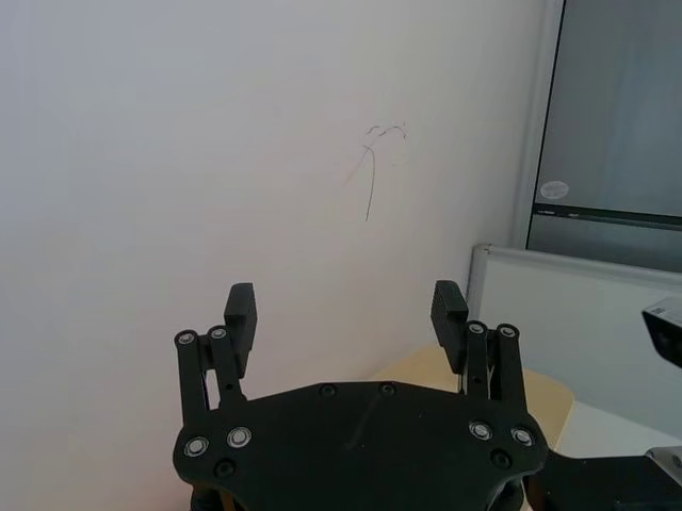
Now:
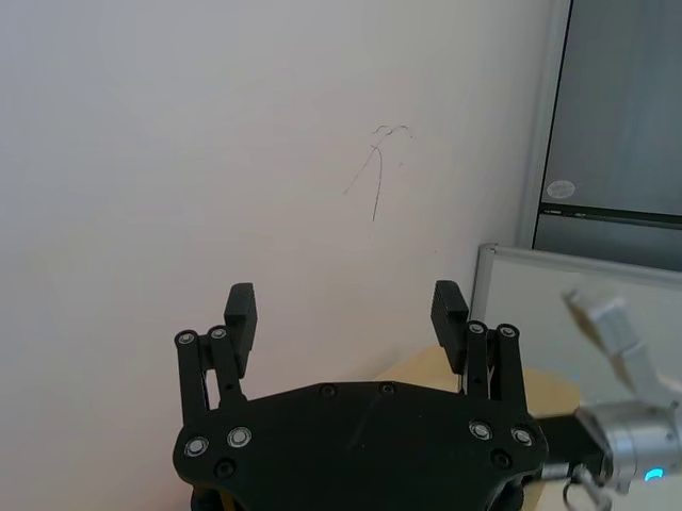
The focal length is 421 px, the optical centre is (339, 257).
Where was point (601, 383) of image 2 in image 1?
[595, 382]
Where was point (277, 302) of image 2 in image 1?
[271, 303]
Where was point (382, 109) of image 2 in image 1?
[375, 109]
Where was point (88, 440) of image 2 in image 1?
[81, 441]
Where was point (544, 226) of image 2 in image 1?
[537, 226]
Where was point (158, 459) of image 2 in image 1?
[152, 460]
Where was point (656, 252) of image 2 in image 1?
[649, 252]
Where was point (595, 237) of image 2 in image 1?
[588, 238]
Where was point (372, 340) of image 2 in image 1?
[367, 340]
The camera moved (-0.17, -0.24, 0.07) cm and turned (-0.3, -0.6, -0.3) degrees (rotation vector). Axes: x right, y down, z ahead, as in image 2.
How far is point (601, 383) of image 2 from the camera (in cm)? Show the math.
In image 1: (595, 382)
Lens distortion: small
Without the rotation = (595, 382) rotated by (0.3, 0.6, 0.3) degrees = (600, 382)
Parallax in x = 600 − 601 = -1 px, too small to triangulate
Depth by eye ≈ 86.9 cm
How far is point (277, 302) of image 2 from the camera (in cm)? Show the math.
In image 1: (271, 303)
Lens distortion: small
Without the rotation = (271, 303) rotated by (0.3, 0.6, 0.3) degrees = (275, 300)
Parallax in x = 275 − 277 = -2 px, too small to triangulate
Depth by eye ≈ 51.1 cm
